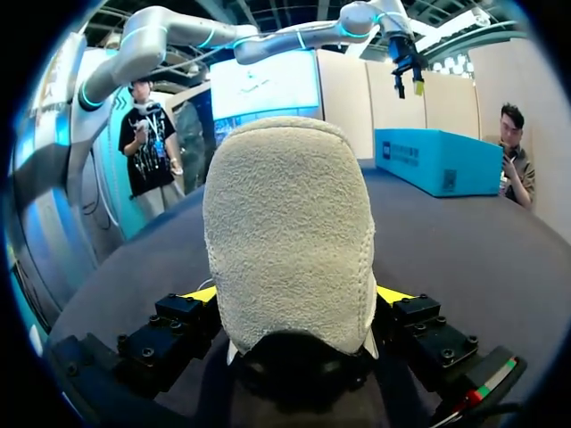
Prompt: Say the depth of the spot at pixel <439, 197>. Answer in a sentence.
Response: By my estimate, the spot at pixel <439, 197> is 314 millimetres from the camera.

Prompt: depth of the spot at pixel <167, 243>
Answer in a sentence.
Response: The z-distance from the camera to the spot at pixel <167, 243> is 244 millimetres.

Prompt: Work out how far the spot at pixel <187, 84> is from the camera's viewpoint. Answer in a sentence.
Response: Along the camera's viewing axis, the spot at pixel <187, 84> is 1818 millimetres out.

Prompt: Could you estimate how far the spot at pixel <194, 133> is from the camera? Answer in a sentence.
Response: The image puts the spot at pixel <194, 133> at a depth of 1937 millimetres.

